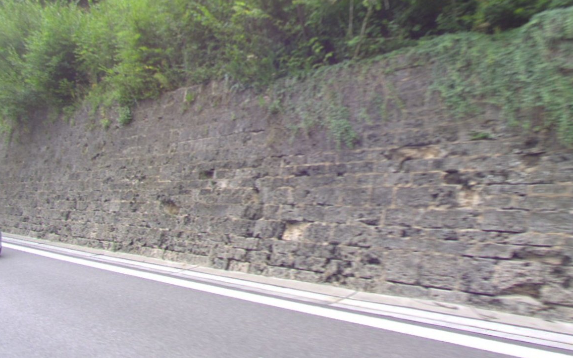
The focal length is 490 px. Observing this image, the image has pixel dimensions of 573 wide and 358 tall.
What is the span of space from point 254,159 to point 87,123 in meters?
8.59

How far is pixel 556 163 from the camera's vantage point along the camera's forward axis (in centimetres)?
526

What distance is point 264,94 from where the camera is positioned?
365 inches

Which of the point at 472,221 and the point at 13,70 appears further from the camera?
the point at 13,70

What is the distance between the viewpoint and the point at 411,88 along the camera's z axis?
7.03 metres

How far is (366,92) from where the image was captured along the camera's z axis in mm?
7626

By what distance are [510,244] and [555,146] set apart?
3.99ft

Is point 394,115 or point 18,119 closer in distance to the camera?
point 394,115

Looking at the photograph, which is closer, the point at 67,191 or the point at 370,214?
the point at 370,214

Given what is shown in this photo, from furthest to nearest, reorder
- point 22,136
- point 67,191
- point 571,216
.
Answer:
point 22,136 → point 67,191 → point 571,216

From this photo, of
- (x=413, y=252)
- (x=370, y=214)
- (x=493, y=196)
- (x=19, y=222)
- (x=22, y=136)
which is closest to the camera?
(x=493, y=196)

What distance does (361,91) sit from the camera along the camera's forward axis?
770 cm

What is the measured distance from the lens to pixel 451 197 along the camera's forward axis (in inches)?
241

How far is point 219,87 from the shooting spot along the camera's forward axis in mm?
10839

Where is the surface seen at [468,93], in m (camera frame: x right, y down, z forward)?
(2.43, -1.11, 6.37)

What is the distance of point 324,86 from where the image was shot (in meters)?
8.38

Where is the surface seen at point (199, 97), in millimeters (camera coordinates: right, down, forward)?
(-1913, -1774, 11313)

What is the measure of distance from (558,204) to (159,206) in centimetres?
861

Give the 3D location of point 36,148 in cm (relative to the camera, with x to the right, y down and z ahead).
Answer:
(-908, -107, 1927)

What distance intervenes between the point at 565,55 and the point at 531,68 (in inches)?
15.7

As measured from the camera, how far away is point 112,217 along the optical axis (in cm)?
1308

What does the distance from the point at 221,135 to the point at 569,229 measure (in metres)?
7.03

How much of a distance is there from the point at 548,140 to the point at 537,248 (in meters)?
1.23
